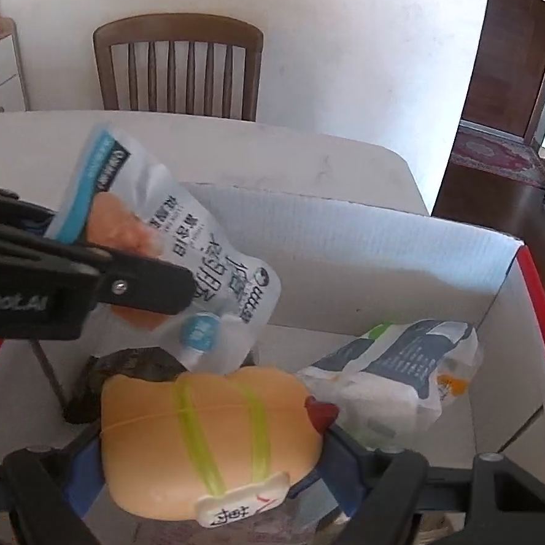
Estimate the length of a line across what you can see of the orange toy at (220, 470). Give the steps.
Real span ≈ 4.1 cm
Opposite edges: (215, 375), (224, 523)
Span in the image = √((224 - 215)² + (523 - 375)²) = 148 px
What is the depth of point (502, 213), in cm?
180.9
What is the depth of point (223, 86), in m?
1.096
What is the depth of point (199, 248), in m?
0.183
